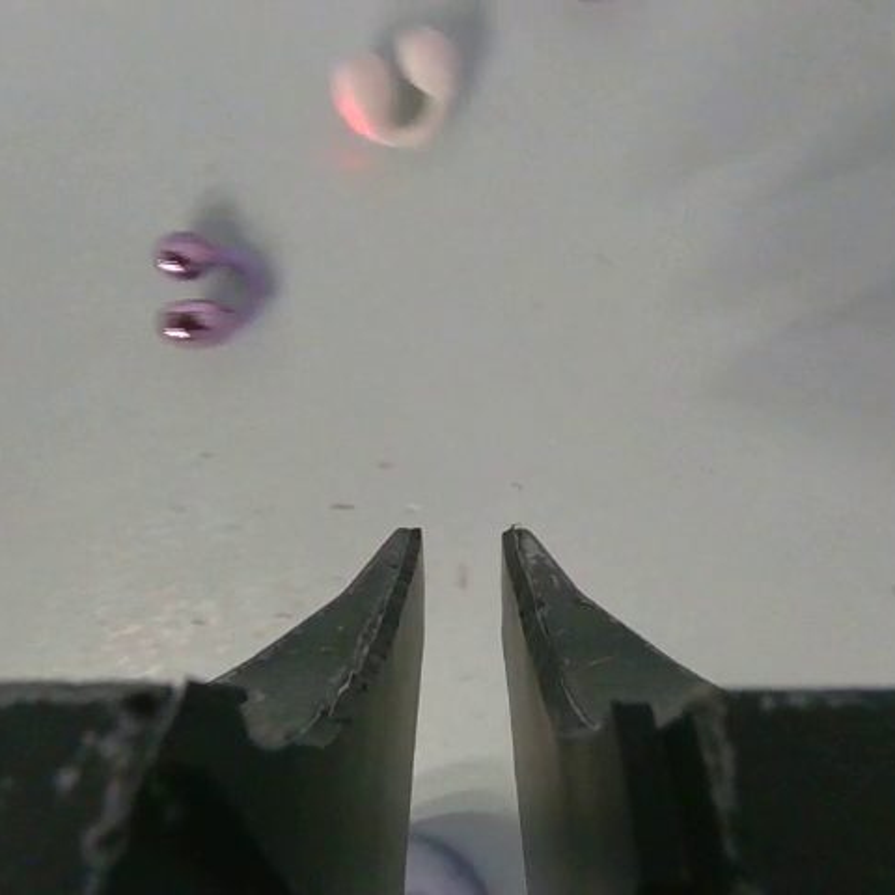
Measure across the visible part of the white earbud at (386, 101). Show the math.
Physical span ≈ 2.9 cm
Edges: (346, 122), (459, 65)
Apparent span = √((459 − 346)² + (122 − 65)²) = 127 px
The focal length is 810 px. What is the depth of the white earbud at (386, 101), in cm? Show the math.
Distance = focal length × physical span / apparent span = 810 × 2.9 / 127 = 18.5 cm
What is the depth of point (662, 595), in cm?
20.5
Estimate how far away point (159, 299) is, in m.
0.215
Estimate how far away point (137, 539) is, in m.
0.237
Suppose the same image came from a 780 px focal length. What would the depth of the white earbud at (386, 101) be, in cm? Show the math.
Distance = focal length × physical span / apparent span = 780 × 2.9 / 127 = 17.8 cm
